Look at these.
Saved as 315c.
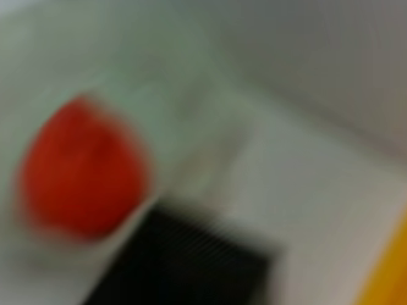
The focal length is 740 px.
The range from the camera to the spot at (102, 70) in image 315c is 56.1cm.
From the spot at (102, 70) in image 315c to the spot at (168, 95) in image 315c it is 6.1cm.
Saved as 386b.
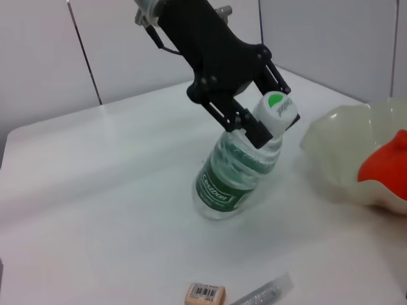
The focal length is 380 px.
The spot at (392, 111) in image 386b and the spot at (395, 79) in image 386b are 9.9cm apart.
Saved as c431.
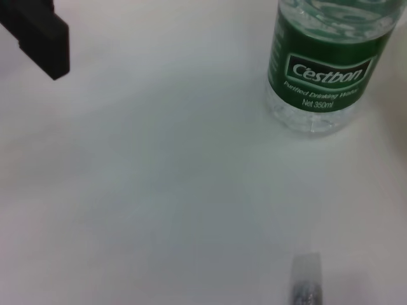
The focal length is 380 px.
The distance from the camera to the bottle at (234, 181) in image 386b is 38.3cm.
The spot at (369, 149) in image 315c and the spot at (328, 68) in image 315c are 7.1cm apart.
